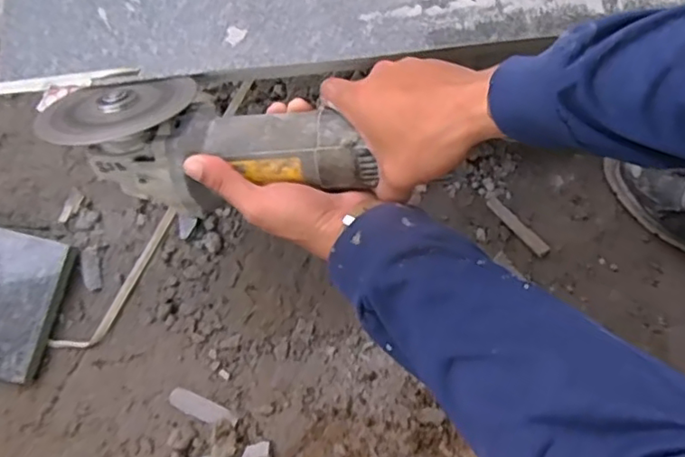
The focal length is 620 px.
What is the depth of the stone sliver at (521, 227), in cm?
64.8
